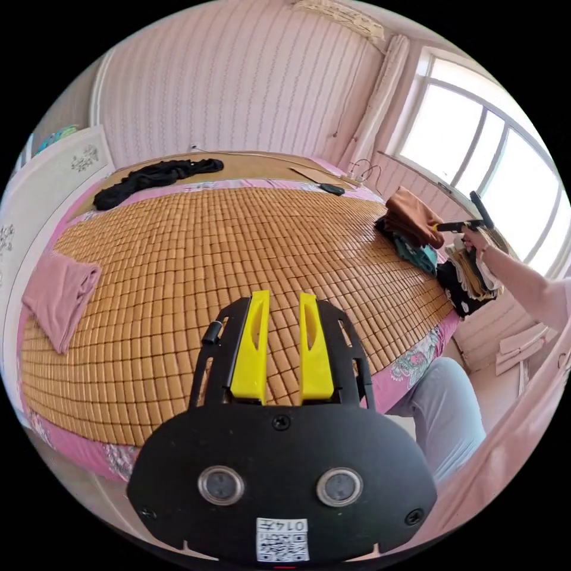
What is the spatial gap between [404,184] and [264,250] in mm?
1931

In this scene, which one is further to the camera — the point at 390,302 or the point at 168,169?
the point at 168,169

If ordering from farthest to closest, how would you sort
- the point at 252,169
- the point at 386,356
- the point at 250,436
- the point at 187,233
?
the point at 252,169 > the point at 187,233 > the point at 386,356 > the point at 250,436

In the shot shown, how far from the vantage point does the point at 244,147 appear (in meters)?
1.343

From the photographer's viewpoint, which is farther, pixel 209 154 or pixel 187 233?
pixel 209 154

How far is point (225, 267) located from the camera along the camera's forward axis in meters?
0.415

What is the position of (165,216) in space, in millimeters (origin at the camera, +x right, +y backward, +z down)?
(-452, -485, -276)

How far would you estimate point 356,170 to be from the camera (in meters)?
1.657

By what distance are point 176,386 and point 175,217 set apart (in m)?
0.557

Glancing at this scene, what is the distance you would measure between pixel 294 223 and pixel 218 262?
1.097 ft

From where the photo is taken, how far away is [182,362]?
0.844ft

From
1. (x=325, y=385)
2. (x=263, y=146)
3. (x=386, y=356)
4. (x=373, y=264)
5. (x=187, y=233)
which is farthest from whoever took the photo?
(x=263, y=146)

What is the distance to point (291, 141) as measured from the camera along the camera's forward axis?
1451 millimetres

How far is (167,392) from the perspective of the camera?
21.6cm

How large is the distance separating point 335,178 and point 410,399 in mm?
1537

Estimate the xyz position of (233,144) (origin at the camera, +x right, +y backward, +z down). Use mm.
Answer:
(-563, -1279, -1516)

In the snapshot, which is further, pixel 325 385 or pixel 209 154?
pixel 209 154

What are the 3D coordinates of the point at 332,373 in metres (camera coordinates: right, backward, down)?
(0.020, -0.069, 0.037)

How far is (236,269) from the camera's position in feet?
1.378

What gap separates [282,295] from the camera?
40.2 cm

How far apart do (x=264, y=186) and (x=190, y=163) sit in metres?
0.592

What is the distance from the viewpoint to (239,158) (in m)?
1.120

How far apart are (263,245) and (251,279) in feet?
0.459
